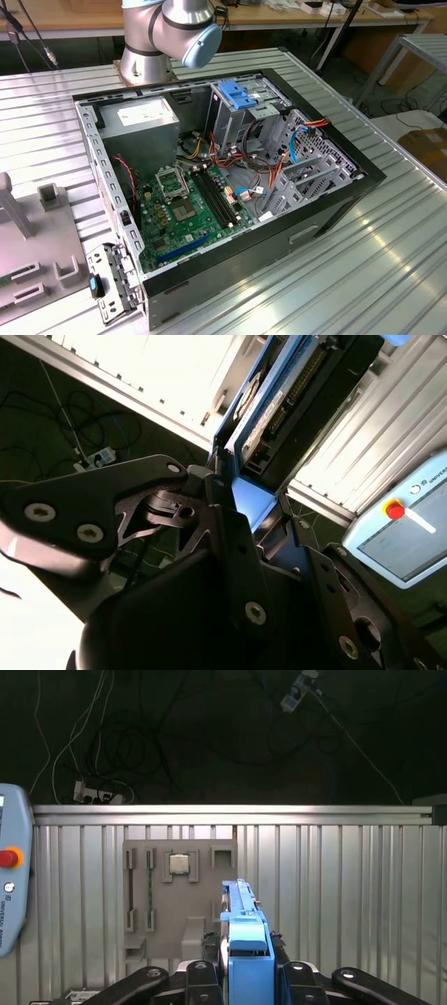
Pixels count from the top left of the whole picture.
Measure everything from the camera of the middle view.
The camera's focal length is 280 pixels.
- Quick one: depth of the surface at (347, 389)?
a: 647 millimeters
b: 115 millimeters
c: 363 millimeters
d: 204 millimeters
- b
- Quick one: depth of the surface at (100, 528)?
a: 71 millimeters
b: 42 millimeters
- a
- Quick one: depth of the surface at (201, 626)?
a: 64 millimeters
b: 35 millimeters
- a
